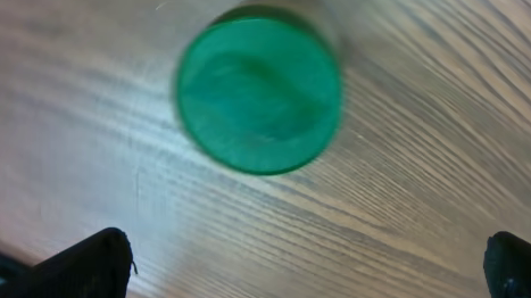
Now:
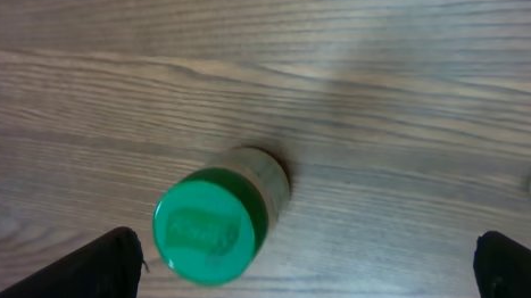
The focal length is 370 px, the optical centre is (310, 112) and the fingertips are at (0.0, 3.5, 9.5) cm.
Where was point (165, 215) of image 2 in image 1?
[206, 54]
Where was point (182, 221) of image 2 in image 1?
[232, 73]
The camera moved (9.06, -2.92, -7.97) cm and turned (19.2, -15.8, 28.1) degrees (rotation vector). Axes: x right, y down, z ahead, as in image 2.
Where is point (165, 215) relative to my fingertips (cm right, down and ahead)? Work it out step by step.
Match in image 1: (206, 54)
Lens distortion: small
Corrected for the turn = (206, 54) rotated by (-19.2, 15.8, -28.1) degrees = (322, 205)
Shift in x = 322 - 165 = 157 px
Pixels from centre = 322 - 310 = 12 px
Depth = (focal length * move right - pixels from centre * move ahead) / shift = (370 * 9.06 - 12 * (-7.97)) / 157 = (3352.2 - (-95.64)) / 157 = 3447.84 / 157 = 22.0 cm
Right of the camera = (x - centre x) * depth / focal length = (165 - 310) * 22.0 / 370 = -8.6 cm
Down from the camera = (y - centre y) * depth / focal length = (215 - 112) * 22.0 / 370 = 6.1 cm
From the fingertips = (right, down, depth) - fingertips = (-8.6, 6.1, 22.0) - (0.0, 3.5, 9.5) = (-8.6, 2.6, 12.5) cm
Between the fingers? no
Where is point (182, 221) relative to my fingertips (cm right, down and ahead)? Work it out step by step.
Match in image 1: (232, 73)
Lens distortion: small
Corrected for the turn = (232, 73) rotated by (-19.2, 15.8, -28.1) degrees = (353, 211)
Shift in x = 353 - 182 = 171 px
Pixels from centre = 353 - 310 = 43 px
Depth = (focal length * move right - pixels from centre * move ahead) / shift = (370 * 9.06 - 43 * (-7.97)) / 171 = (3352.2 - (-342.71)) / 171 = 3694.91 / 171 = 21.6 cm
Right of the camera = (x - centre x) * depth / focal length = (182 - 310) * 21.6 / 370 = -7.5 cm
Down from the camera = (y - centre y) * depth / focal length = (221 - 112) * 21.6 / 370 = 6.4 cm
From the fingertips = (right, down, depth) - fingertips = (-7.5, 6.4, 21.6) - (0.0, 3.5, 9.5) = (-7.5, 2.9, 12.1) cm
Between the fingers? no
